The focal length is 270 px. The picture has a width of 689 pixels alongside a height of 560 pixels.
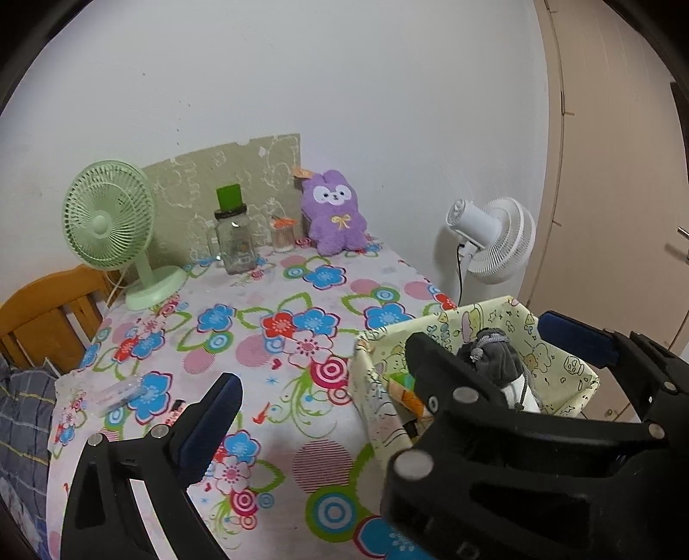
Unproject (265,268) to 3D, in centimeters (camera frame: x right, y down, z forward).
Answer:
(-17.9, -7.3, 55.8)

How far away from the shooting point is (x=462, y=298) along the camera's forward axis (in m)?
1.097

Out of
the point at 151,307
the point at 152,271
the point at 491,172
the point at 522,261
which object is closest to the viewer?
the point at 151,307

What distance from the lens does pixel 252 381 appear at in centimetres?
30.7

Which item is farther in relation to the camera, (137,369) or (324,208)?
(324,208)

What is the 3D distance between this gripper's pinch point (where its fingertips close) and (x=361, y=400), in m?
0.111

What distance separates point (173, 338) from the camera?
0.373 m

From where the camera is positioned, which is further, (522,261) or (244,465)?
(522,261)

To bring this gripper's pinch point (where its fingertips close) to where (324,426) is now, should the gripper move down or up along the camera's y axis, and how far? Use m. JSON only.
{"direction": "down", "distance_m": 0.096}

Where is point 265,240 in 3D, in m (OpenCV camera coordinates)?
(-0.220, -0.163, 0.674)

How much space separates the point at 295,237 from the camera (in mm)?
694

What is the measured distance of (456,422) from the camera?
0.178 ft

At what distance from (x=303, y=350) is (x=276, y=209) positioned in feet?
1.438

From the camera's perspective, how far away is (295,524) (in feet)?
0.548

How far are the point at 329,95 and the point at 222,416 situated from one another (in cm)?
70.7

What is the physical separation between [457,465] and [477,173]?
987 mm

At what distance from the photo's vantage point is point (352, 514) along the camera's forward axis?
177 millimetres

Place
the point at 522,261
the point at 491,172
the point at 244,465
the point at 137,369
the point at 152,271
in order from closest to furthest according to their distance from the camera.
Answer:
1. the point at 244,465
2. the point at 137,369
3. the point at 152,271
4. the point at 522,261
5. the point at 491,172

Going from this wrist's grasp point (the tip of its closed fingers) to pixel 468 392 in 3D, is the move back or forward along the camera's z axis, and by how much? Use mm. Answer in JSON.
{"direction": "back", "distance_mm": 68}

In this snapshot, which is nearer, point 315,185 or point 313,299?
point 313,299

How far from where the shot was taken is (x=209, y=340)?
0.369 meters

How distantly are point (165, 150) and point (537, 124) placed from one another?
1348mm

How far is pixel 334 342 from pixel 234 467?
0.210 m

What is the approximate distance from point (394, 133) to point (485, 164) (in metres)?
0.395

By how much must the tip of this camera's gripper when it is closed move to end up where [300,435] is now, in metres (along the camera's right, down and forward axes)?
(-0.048, 0.104, 0.116)

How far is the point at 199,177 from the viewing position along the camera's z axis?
520mm

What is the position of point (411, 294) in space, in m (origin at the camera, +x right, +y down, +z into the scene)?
(0.111, -0.012, 0.454)
